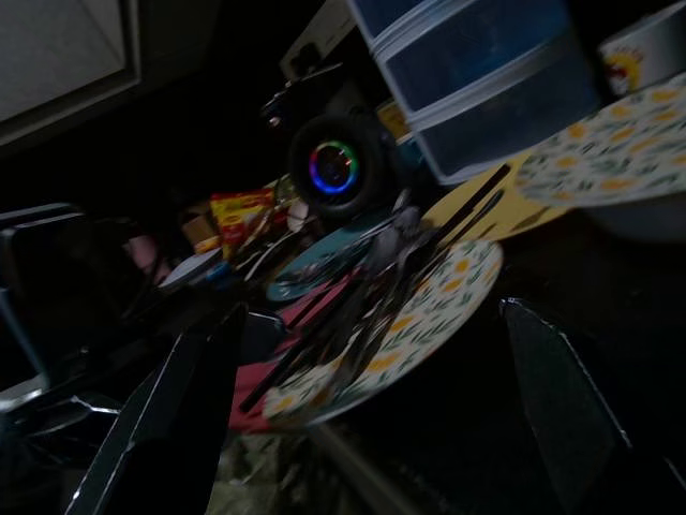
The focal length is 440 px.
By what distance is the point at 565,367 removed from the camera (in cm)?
7.9

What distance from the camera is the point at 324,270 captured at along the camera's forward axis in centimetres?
44.9

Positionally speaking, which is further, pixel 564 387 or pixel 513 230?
pixel 513 230

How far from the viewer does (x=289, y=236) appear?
66.6 cm

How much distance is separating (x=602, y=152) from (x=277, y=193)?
0.570m

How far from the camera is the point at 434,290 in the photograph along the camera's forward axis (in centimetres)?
26.6

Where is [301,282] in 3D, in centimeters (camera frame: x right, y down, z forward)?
(-4.4, 3.2, 45.6)

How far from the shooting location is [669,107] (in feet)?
0.899

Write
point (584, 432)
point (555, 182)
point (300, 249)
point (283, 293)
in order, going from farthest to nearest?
point (300, 249), point (283, 293), point (555, 182), point (584, 432)

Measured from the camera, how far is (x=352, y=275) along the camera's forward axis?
37.1 cm

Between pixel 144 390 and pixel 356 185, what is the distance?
0.513m

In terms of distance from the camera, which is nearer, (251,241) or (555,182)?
(555,182)

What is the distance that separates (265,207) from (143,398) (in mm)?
710

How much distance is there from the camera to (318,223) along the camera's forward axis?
0.630m

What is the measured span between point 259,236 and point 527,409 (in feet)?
2.263

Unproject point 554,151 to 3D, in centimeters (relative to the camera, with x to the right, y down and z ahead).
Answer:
(14.0, -6.7, 28.6)

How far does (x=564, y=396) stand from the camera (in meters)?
0.079

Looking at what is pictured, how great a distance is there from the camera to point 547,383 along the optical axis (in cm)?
8.6

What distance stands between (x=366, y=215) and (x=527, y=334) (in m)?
0.477

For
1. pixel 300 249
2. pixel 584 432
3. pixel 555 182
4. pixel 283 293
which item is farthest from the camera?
pixel 300 249

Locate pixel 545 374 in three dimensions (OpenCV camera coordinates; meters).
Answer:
(0.040, 0.025, 0.086)
